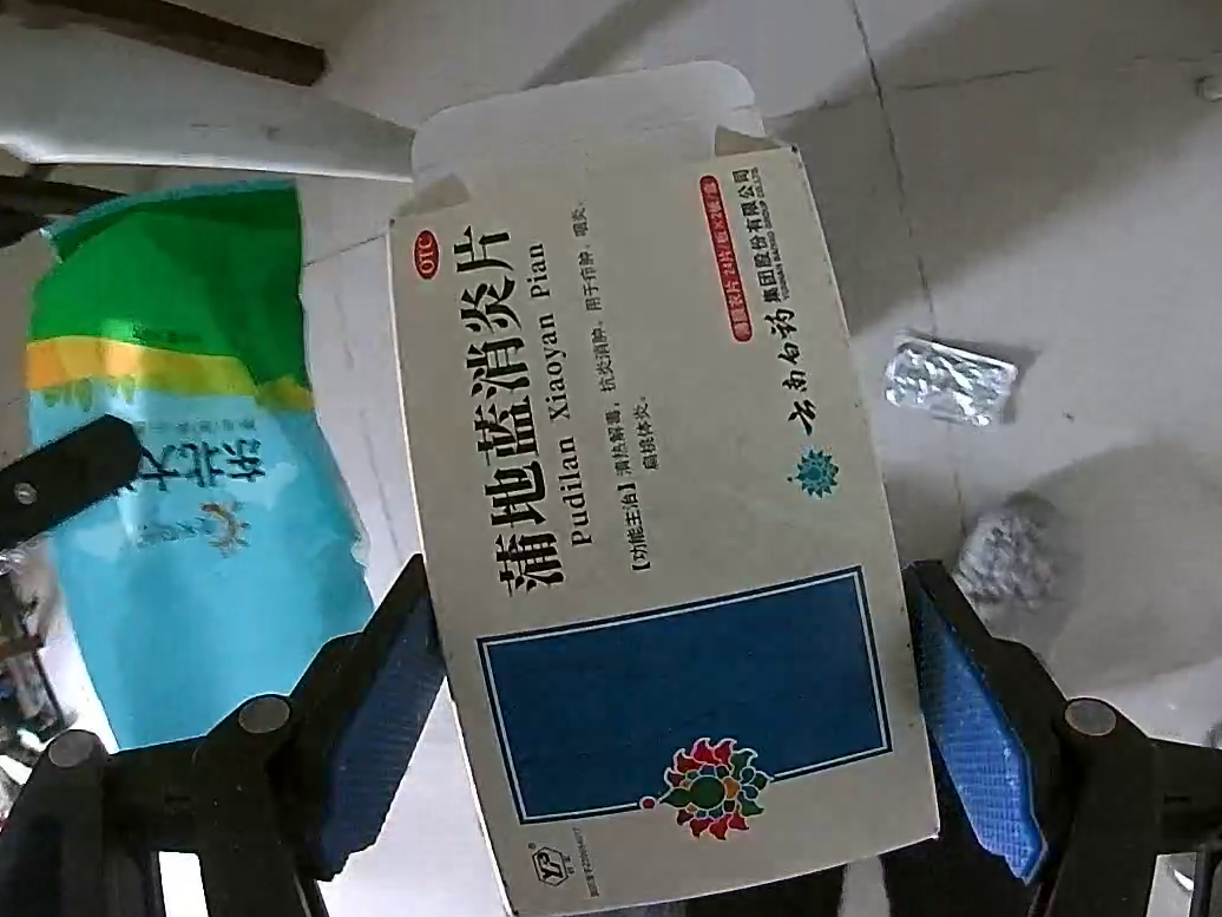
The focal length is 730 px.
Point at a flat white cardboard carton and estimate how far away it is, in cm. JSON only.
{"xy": [658, 475], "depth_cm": 10.9}
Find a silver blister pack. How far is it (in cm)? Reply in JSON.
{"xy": [953, 380], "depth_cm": 61.7}
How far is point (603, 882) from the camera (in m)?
0.097
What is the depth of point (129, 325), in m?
0.151
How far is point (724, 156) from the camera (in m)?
0.119
